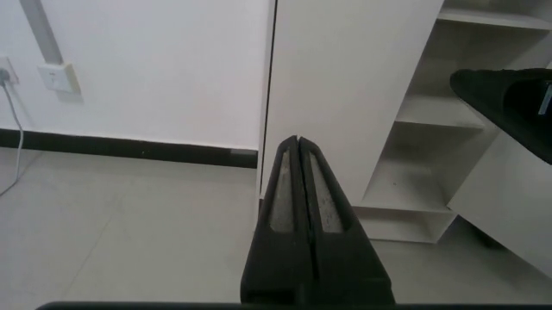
depth of pixel (464,202) - 473 mm
pixel (239,224) z-depth - 562 mm
pixel (20,189) distance to camera - 570 mm
d(pixel (27,287), pixel (417,96)) - 723 mm
pixel (27,287) distance from lens - 436 mm
far object pixel (213,181) vs pixel (178,238) - Pixel (213,181)
camera depth of pixel (417,96) - 507 mm
